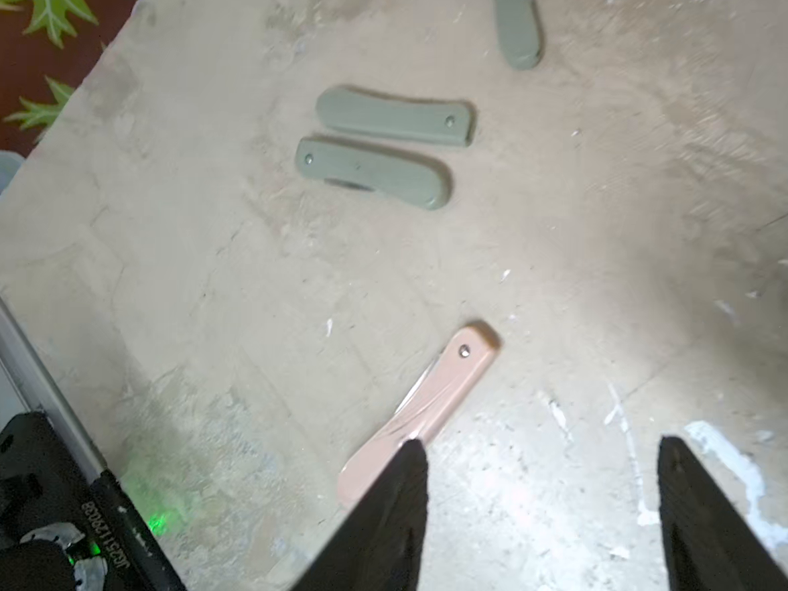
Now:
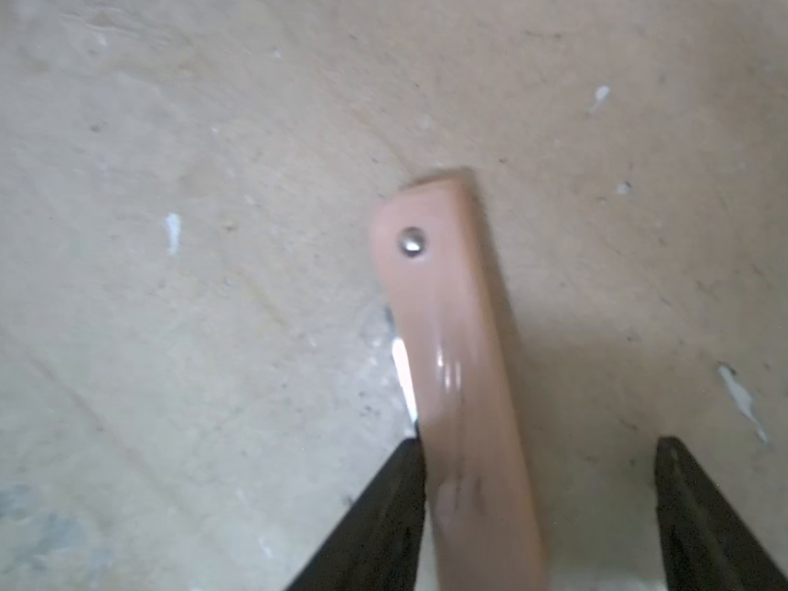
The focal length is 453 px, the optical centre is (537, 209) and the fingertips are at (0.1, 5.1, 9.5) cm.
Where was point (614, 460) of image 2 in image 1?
[503, 445]
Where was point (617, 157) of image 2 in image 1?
[511, 301]
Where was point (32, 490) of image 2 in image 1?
[259, 441]
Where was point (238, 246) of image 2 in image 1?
[354, 334]
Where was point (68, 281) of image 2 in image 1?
[285, 347]
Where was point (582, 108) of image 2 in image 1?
[498, 279]
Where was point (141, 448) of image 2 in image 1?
[304, 425]
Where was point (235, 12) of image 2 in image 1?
[363, 233]
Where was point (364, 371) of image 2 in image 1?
[399, 395]
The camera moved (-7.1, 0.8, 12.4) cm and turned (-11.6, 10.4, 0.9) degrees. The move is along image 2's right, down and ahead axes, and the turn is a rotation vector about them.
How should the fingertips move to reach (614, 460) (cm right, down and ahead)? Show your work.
Match in image 1: (503, 445)
Lens distortion: small
Without the rotation = (503, 445) rotated by (11.6, -10.4, -0.9) degrees = (427, 344)
Disparity in x = 427 - 614 = -187 px
Pixels from centre = 427 - 537 = -110 px
Depth = (focal length · move right - pixels from centre · move ahead) / disparity = (453 · (-7.1) - (-110) · 12.4) / (-187) = (-3216.3 - (-1364)) / (-187) = -1852.3 / (-187) = 9.9 cm
Right of the camera ≈ 1.7 cm
Down from the camera ≈ 5.1 cm
Offset = (right, down, depth) - fingertips = (1.7, 5.1, 9.9) - (0.1, 5.1, 9.5) = (1.6, 0.0, 0.4) cm
Between the fingers? yes
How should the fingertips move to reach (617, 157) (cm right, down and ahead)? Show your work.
Match in image 1: (511, 301)
Lens distortion: small
Without the rotation = (511, 301) rotated by (11.6, -10.4, -0.9) degrees = (429, 210)
Disparity in x = 429 - 617 = -188 px
Pixels from centre = 429 - 537 = -108 px
Depth = (focal length · move right - pixels from centre · move ahead) / disparity = (453 · (-7.1) - (-108) · 12.4) / (-188) = (-3216.3 - (-1339.2)) / (-188) = -1877.1 / (-188) = 10.0 cm
Right of the camera = (x - centre x) · depth / focal length = (617 - 537) · 10.0 / 453 = 1.8 cm
Down from the camera = (y - centre y) · depth / focal length = (157 - 209) · 10.0 / 453 = -1.1 cm
Offset = (right, down, depth) - fingertips = (1.8, -1.1, 10.0) - (0.1, 5.1, 9.5) = (1.7, -6.2, 0.5) cm
Between the fingers? no
